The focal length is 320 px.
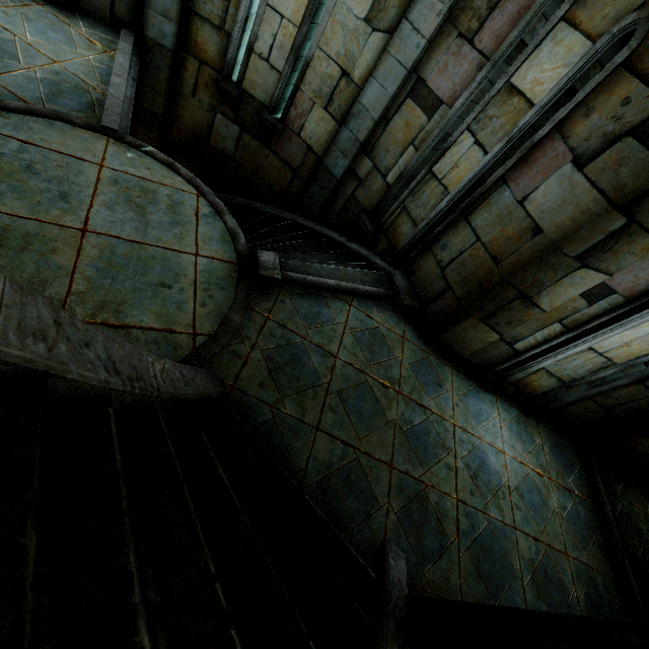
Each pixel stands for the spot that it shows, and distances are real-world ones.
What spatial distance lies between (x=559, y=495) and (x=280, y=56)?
798 centimetres

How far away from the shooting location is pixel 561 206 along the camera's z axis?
3.45 m

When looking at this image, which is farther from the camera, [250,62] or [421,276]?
[250,62]

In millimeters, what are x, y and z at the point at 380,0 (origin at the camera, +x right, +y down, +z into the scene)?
(772, -4442, 4449)

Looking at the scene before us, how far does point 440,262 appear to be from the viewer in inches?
185

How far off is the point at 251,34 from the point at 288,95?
107 centimetres

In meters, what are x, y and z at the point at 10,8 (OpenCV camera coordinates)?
(-4.01, -4.04, 4.15)

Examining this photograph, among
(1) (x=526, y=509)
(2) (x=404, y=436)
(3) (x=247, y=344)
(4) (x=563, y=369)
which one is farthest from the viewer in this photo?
(4) (x=563, y=369)

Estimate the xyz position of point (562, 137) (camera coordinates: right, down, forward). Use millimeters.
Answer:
(2548, -2004, 3477)

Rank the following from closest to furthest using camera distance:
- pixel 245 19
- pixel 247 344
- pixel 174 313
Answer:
1. pixel 174 313
2. pixel 247 344
3. pixel 245 19

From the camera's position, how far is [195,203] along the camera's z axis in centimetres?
401

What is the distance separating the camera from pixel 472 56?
4.12 m

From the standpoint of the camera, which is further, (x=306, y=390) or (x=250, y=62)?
(x=250, y=62)

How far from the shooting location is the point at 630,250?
10.7ft

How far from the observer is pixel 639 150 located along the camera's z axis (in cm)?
295

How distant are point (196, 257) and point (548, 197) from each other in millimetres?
3928

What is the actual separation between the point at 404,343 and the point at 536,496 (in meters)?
2.71

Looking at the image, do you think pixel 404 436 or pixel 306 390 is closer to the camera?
pixel 306 390

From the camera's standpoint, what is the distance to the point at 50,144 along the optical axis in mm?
3396

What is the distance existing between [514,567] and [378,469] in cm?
196

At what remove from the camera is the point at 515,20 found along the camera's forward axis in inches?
147

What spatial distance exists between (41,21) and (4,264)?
411 centimetres

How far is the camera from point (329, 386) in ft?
11.8
